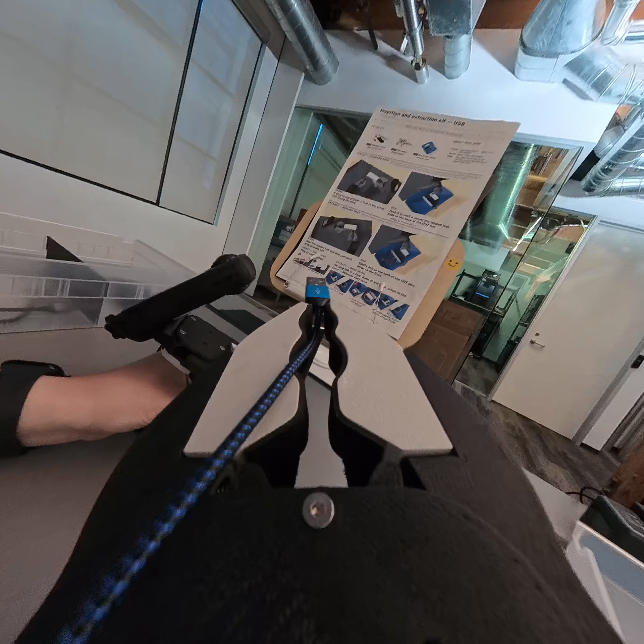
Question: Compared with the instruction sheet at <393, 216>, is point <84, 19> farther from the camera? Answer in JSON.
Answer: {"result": true}

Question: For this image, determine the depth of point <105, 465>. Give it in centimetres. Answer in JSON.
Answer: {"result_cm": 22.7}

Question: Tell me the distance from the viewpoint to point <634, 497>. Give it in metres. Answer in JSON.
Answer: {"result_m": 1.977}

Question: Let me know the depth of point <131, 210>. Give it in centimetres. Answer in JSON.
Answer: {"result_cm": 257.9}

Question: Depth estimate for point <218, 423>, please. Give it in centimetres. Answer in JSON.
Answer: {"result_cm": 7.1}

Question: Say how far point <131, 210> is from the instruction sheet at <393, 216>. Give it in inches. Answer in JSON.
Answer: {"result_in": 117.0}

